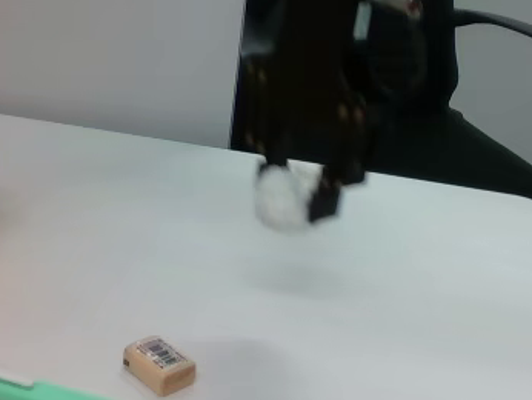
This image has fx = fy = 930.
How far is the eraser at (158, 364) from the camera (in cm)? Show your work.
Actual size ≈ 3.4 cm
Edges: (133, 344), (186, 387)
Size in pixels = √((186 − 133)² + (387 − 344)²) = 68 px
Distance = focal length × actual size ÷ size in pixels = 930 × 3.4 ÷ 68 = 46.5 cm
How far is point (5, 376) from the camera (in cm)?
43.7
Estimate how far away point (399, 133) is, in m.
1.764
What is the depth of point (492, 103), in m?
2.668
